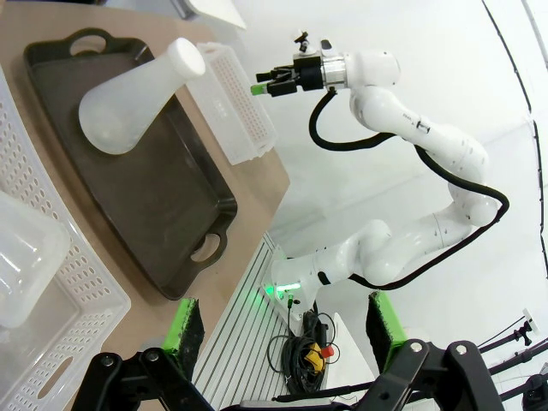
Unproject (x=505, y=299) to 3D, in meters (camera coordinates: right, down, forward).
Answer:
(1.405, 0.544, 1.454)

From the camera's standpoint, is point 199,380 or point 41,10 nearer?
point 41,10

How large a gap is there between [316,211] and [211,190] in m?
1.298

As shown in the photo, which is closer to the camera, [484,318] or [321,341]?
[321,341]

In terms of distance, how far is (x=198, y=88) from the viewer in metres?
0.638

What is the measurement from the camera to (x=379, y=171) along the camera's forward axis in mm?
1608

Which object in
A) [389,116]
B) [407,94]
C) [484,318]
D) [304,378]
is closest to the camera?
[389,116]

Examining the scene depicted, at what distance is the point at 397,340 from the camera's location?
0.095 meters

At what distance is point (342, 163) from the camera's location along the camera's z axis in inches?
64.44

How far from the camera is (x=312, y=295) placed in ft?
3.463

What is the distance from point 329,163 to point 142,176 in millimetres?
1340

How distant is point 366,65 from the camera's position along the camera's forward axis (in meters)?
0.588

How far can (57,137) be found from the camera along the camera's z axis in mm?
303

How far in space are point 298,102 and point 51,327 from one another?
1.512 metres

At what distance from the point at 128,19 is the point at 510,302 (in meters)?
2.217

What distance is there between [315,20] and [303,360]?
1434 millimetres

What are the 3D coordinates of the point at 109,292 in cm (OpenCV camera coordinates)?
(-15.0, 7.6, 25.0)

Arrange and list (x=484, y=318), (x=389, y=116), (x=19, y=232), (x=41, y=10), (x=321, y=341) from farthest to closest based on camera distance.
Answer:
(x=484, y=318)
(x=321, y=341)
(x=389, y=116)
(x=41, y=10)
(x=19, y=232)

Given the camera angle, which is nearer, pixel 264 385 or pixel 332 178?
pixel 264 385

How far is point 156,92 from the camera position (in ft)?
1.070

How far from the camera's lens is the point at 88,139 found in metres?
0.346

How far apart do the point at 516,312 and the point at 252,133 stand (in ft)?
6.285

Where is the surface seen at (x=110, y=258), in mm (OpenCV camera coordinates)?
(-195, 58, 332)
